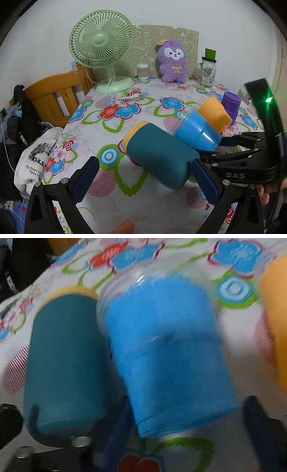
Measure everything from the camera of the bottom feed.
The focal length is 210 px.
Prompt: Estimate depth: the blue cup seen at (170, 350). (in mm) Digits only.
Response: 92

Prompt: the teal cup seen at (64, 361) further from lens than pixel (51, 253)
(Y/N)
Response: N.

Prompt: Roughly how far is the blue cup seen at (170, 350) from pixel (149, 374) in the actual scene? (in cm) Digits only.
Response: 1.3

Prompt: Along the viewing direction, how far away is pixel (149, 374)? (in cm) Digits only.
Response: 9.2

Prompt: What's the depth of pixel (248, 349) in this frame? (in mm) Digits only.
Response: 137

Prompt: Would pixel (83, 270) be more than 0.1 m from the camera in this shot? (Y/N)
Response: Y.

